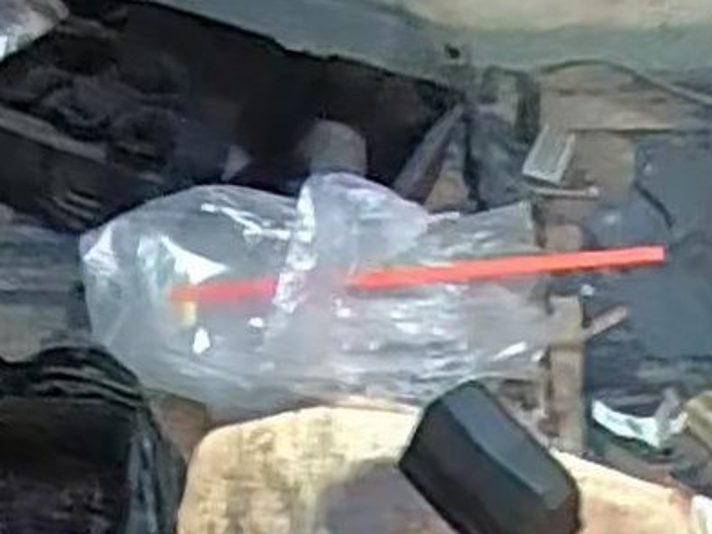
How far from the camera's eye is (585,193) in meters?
0.862

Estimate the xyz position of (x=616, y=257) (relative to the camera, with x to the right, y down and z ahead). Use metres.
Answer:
(0.124, -0.005, 0.649)

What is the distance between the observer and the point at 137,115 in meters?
0.747

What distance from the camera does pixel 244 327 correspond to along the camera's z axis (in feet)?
2.136

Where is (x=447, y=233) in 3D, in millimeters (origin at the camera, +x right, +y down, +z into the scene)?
(45, -17, 669)

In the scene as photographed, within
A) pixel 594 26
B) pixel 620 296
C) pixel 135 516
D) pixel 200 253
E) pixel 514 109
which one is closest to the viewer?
pixel 135 516

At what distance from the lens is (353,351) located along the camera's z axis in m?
0.634

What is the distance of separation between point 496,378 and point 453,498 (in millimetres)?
80

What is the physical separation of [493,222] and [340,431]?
0.130 metres

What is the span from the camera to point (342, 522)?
61.5cm

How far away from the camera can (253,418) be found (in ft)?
2.158

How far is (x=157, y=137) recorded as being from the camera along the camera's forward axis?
2.461ft

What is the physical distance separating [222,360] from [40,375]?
98 millimetres

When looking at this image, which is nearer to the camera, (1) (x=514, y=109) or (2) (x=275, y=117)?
(2) (x=275, y=117)

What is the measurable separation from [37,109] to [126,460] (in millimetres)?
229

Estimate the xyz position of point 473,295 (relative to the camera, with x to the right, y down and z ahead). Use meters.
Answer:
(0.058, 0.014, 0.671)

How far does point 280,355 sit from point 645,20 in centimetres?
49.3

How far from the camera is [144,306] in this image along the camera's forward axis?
0.709m

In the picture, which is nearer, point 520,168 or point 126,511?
point 126,511

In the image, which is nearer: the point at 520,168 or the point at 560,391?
the point at 560,391

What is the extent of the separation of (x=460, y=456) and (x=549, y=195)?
0.976 ft

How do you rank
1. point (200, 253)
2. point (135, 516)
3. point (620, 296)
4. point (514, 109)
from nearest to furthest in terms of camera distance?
1. point (135, 516)
2. point (200, 253)
3. point (620, 296)
4. point (514, 109)

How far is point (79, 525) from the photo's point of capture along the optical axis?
64.3 centimetres
